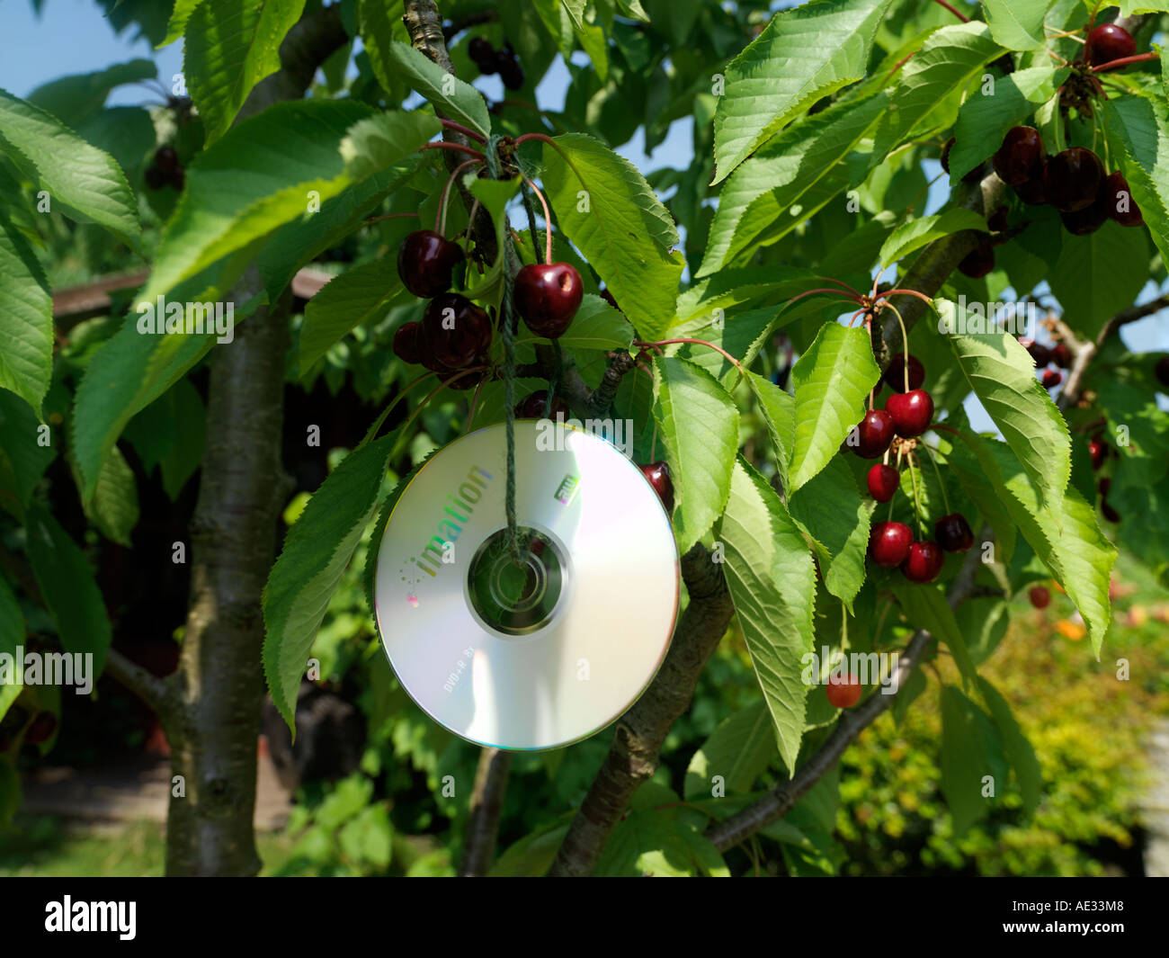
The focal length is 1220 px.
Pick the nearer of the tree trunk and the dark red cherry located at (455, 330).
the dark red cherry

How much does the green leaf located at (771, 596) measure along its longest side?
120 mm

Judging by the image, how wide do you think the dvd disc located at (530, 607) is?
115 mm

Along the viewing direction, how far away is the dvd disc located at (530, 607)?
435 mm

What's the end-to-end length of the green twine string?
146 mm

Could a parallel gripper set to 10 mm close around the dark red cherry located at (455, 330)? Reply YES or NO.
NO

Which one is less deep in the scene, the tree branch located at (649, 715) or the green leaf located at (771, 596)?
the green leaf

